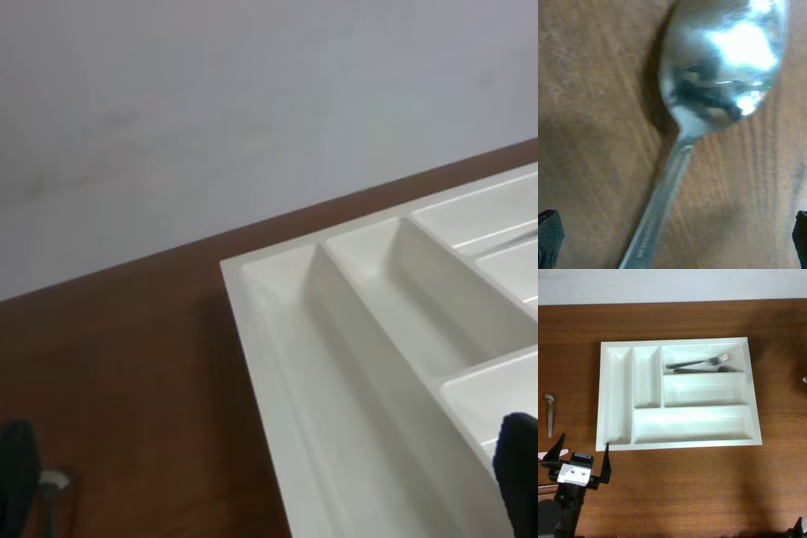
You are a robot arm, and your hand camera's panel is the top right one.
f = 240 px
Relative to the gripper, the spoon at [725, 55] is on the right.
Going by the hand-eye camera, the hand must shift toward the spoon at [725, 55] up.
